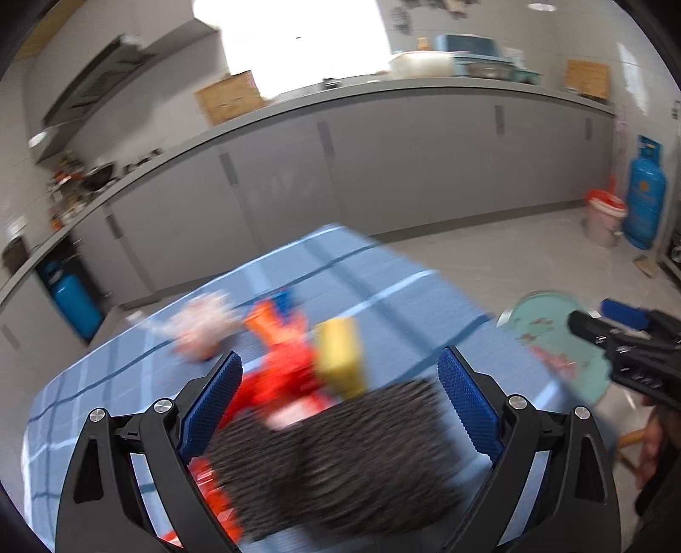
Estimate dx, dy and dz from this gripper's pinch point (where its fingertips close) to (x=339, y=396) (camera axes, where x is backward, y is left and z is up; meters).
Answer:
(-0.064, -0.002, -0.058)

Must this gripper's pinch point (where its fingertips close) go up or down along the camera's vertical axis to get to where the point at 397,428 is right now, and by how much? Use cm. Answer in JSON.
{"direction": "down", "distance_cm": 7.0}

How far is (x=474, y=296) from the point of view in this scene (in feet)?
2.960

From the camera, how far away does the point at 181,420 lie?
0.060 metres

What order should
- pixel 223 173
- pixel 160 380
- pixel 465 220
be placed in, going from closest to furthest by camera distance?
pixel 160 380 < pixel 223 173 < pixel 465 220

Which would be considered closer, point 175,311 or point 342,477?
point 342,477

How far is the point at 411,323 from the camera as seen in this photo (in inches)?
10.51

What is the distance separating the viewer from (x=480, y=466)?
0.135m

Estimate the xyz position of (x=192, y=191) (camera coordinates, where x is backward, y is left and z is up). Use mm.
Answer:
(-1030, 668, 407)

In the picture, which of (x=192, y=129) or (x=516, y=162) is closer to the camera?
(x=516, y=162)

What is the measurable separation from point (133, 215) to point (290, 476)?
145.8 cm

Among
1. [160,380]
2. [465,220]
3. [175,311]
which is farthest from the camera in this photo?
[465,220]

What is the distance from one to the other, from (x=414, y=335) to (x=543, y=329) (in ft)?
1.119

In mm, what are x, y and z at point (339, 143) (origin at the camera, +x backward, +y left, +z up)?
(-975, -7, 555)

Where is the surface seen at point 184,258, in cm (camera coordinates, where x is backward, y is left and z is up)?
(-123.6, 81.4, 11.2)

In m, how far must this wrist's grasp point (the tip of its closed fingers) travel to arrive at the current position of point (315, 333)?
0.161

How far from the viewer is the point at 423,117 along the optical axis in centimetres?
90.8

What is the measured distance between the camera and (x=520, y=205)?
1.166 metres

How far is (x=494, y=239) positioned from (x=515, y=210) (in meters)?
0.292

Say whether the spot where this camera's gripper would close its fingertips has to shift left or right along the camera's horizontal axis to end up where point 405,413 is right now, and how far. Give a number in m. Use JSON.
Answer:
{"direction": "right", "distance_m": 0.050}

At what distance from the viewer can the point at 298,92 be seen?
4.132ft

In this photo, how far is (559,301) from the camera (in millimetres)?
327

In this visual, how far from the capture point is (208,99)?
106.3 centimetres

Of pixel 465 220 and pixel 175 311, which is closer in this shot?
pixel 175 311

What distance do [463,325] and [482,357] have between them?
0.043 metres

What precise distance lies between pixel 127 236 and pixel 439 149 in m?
1.663

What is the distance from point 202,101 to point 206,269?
0.958m
